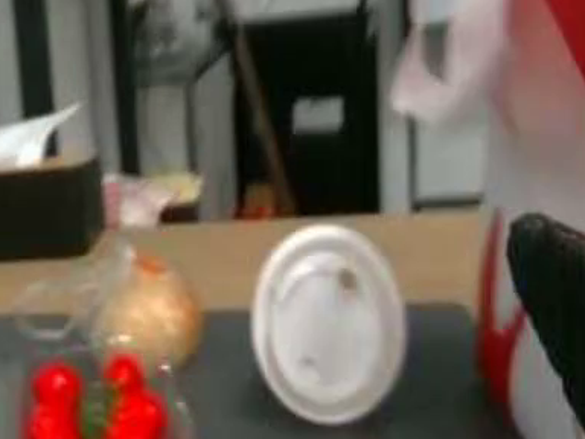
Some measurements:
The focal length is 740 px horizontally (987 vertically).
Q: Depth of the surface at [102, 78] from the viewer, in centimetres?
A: approximately 150.1 centimetres
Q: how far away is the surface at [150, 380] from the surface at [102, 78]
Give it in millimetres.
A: approximately 1085 millimetres
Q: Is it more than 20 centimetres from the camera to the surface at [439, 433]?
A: yes
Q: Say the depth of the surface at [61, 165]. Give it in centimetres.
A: approximately 78.1 centimetres
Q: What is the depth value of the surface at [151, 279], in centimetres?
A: approximately 53.7 centimetres
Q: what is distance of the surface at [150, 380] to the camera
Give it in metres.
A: approximately 0.503 metres
